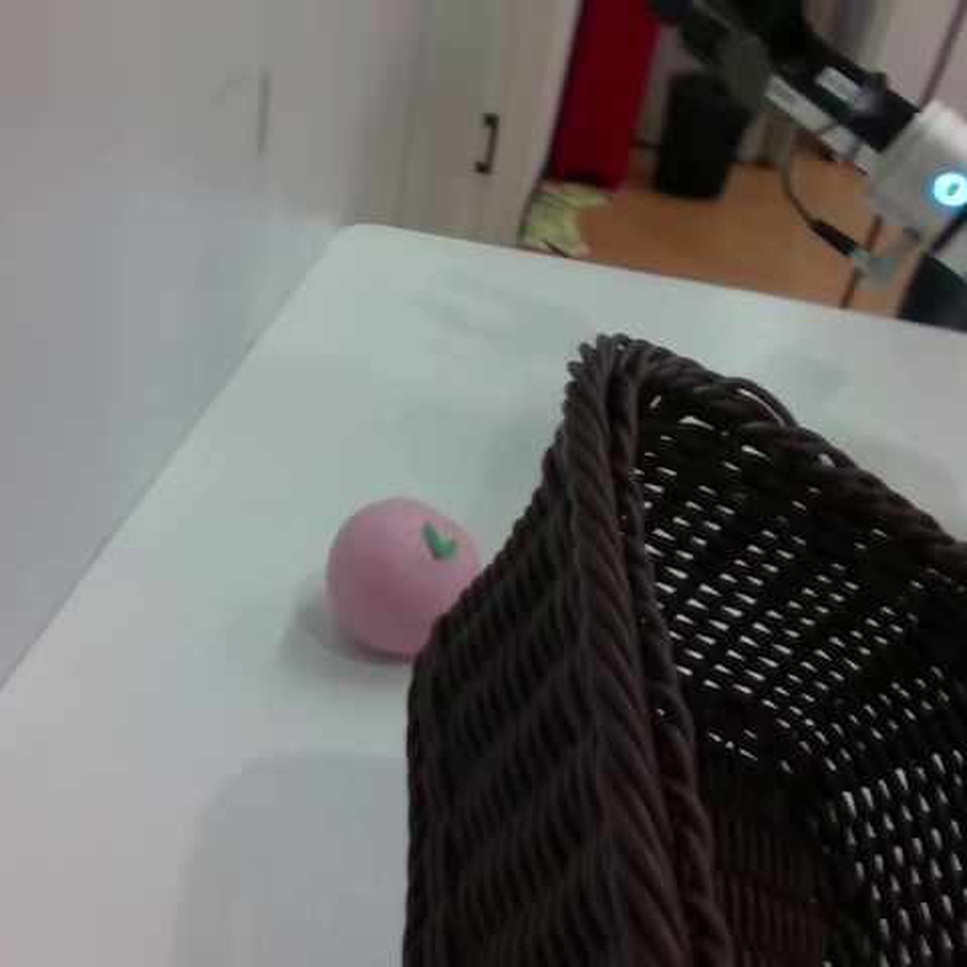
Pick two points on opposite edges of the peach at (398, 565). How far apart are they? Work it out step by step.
Actual span ≈ 7.0 cm
Opposite edges: (347, 635), (439, 510)
Apparent span = √((439 − 347)² + (635 − 510)²) = 155 px
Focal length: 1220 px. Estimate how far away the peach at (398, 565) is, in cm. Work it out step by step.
Depth = focal length × actual span ÷ apparent span = 1220 × 7.0 ÷ 155 = 55.1 cm
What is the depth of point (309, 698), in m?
0.533
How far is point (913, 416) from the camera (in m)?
0.841
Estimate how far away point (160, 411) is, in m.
0.637
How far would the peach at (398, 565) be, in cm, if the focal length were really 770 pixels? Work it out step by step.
Depth = focal length × actual span ÷ apparent span = 770 × 7.0 ÷ 155 = 34.8 cm
